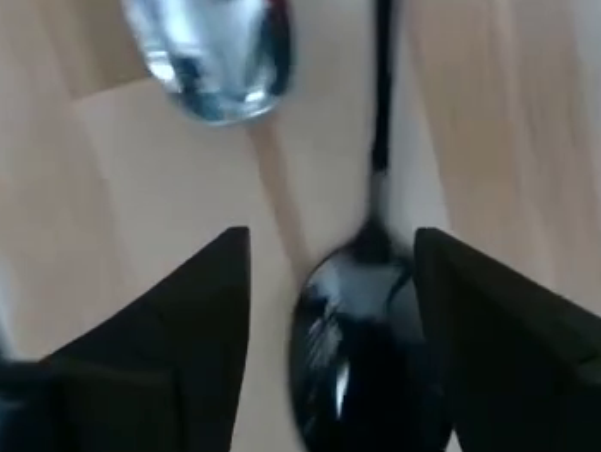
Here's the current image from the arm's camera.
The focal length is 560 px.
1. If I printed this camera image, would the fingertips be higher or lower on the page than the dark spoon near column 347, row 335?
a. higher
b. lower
a. higher
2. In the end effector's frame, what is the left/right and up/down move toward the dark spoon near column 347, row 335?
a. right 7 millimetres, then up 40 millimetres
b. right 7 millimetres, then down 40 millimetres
b. right 7 millimetres, then down 40 millimetres
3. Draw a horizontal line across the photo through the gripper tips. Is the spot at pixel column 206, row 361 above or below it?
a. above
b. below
b. below
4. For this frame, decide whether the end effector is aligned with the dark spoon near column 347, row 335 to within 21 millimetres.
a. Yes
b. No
b. No
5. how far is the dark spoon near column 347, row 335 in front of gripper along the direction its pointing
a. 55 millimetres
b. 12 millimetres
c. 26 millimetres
c. 26 millimetres
